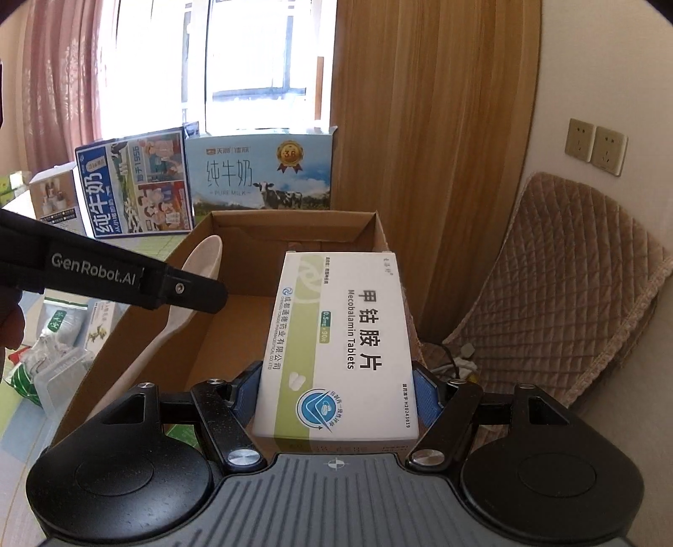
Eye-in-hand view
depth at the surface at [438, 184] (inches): 27.1
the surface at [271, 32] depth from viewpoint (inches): 81.4
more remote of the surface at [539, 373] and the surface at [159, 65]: surface at [159, 65]
